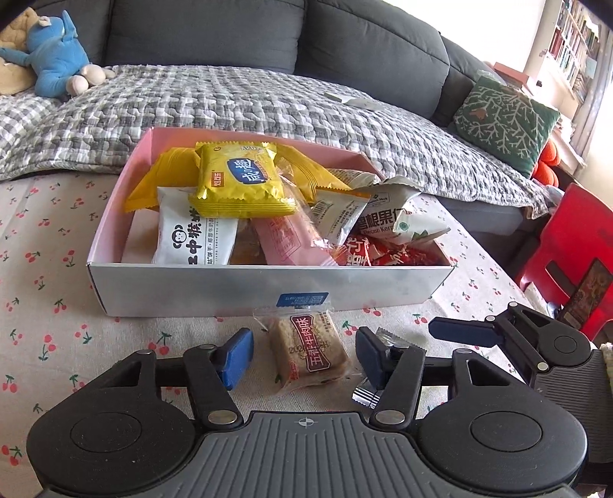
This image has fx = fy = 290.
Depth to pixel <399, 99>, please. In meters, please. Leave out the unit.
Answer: 0.828
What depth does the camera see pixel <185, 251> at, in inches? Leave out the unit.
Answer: 6.2
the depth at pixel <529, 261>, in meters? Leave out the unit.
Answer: 0.477
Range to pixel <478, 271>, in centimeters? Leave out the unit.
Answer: 30.9
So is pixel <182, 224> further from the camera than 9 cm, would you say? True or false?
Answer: True
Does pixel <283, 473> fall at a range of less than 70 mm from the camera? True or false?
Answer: True
